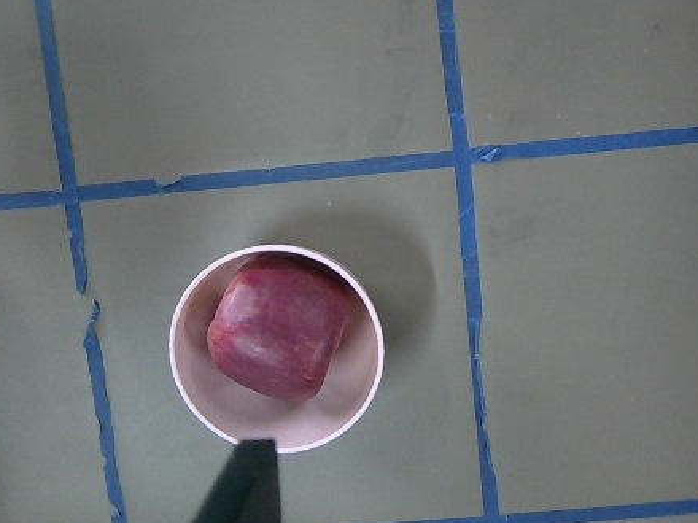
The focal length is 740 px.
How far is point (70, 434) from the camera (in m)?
0.476
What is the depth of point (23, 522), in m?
0.484
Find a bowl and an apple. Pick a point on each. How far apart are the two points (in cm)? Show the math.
Bowl: at (234, 410), depth ≈ 43.4 cm
Apple: at (283, 312), depth ≈ 41.2 cm
Offset in the image plane ≈ 7.0 cm
Depth offset = 43.4 - 41.2 = 2.2 cm
Distance = √(offset in the image plane² + depth offset²) = √(7.0² + 2.2²) = 7.3 cm
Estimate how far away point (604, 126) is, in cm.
44.6
